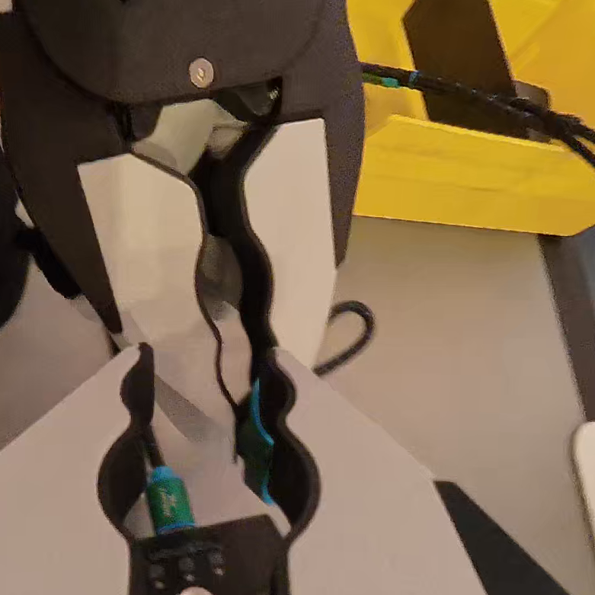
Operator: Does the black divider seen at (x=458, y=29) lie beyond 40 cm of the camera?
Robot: yes
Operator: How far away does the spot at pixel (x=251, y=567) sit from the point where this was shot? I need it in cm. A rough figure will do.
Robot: ~25 cm
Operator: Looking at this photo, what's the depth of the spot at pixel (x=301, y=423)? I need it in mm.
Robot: ~105 mm
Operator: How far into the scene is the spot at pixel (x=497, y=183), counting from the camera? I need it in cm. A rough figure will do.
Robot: ~45 cm
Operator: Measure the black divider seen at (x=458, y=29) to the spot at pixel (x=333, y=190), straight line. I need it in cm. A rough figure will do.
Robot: ~38 cm
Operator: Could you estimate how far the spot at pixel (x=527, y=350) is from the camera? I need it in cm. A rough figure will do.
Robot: ~49 cm
